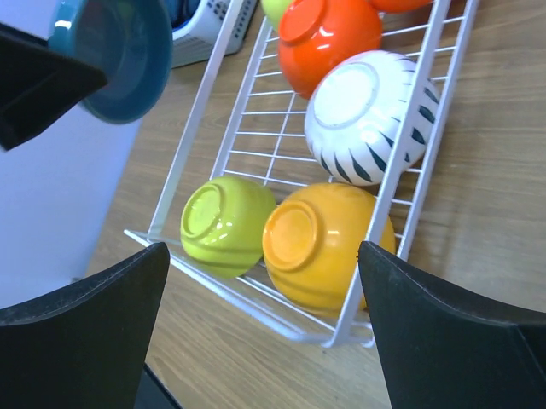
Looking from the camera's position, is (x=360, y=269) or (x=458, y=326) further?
(x=360, y=269)

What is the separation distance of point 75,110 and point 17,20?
182 mm

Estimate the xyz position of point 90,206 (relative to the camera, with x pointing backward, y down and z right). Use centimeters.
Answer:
(-78.1, 0.1, -43.6)

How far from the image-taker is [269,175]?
42.1cm

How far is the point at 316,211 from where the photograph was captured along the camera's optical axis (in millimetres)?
239

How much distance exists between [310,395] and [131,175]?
23.36 inches

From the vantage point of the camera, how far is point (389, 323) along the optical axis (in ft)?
0.36

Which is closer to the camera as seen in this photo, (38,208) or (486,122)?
(486,122)

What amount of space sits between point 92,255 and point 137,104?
22.71 inches

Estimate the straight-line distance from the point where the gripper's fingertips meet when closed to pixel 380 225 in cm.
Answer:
9.0

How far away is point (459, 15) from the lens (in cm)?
31.6

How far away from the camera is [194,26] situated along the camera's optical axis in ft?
1.56

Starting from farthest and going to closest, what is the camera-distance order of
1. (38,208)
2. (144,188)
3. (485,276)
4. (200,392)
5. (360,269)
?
(38,208)
(144,188)
(200,392)
(485,276)
(360,269)

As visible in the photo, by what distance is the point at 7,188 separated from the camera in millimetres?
670

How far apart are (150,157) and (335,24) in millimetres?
504

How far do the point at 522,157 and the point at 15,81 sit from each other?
347 mm

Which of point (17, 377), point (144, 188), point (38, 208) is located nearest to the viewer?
point (17, 377)

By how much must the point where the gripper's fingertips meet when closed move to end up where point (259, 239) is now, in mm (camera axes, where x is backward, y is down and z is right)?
(-172, 12, -9)

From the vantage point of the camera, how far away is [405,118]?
20.7 cm

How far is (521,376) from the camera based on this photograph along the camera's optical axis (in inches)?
2.15

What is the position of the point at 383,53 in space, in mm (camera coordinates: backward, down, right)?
(-255, -117, 83)

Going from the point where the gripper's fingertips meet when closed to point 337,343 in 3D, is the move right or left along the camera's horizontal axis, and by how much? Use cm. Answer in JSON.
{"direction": "right", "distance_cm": 4.3}

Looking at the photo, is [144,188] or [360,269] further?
[144,188]

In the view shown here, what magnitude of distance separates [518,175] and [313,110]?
6.42 inches

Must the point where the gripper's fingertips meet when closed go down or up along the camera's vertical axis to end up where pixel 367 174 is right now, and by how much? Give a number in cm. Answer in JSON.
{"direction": "up", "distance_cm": 4.4}

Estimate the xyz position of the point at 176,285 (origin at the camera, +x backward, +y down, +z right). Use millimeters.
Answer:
(-501, 118, -149)

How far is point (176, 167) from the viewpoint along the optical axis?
385 millimetres
